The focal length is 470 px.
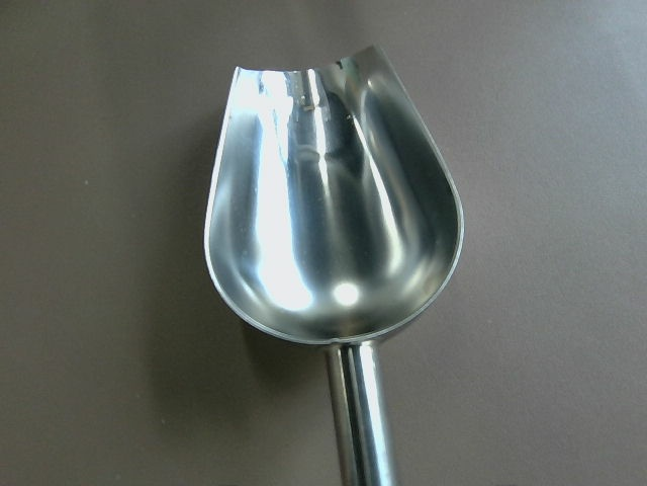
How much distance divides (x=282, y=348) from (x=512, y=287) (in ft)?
0.34

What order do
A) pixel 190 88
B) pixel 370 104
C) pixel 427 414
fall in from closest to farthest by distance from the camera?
1. pixel 427 414
2. pixel 370 104
3. pixel 190 88

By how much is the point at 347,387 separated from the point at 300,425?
50mm

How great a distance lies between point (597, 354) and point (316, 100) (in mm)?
167

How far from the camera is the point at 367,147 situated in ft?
0.69

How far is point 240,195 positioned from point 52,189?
0.348 ft

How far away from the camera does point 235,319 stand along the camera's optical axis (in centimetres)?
20.9

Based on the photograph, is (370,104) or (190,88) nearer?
(370,104)

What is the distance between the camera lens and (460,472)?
0.19 metres

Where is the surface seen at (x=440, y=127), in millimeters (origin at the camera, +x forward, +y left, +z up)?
(227, -56, 56)

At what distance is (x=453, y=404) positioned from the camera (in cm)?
19.4

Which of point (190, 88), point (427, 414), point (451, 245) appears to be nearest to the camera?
point (451, 245)

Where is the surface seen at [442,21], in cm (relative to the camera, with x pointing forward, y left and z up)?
(24.3, -6.1, 11.4)

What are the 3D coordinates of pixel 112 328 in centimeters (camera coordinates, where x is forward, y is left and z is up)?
(21.1, 9.6, -3.9)

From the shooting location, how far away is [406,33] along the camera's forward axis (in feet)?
0.79

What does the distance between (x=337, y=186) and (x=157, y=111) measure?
4.16 inches

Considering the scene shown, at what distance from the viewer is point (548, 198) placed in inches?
8.44

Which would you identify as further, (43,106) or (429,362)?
(43,106)

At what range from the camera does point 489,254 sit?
209 mm

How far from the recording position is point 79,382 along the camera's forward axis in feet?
0.68

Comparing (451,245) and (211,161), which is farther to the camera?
(211,161)

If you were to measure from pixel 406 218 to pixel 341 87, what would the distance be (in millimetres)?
77

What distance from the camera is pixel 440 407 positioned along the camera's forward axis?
0.19 meters
